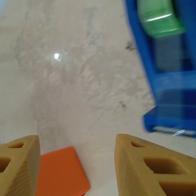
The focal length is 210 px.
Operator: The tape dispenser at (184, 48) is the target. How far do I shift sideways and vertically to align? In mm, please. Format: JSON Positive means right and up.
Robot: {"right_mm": 71, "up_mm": 21}
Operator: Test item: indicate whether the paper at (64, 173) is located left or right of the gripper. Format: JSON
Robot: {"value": "left"}
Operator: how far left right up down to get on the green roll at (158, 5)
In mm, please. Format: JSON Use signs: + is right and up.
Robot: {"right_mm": 50, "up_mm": 48}
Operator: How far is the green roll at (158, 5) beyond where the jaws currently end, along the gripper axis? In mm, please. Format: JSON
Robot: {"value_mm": 67}
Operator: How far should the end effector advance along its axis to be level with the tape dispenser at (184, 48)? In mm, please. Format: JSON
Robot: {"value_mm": 64}
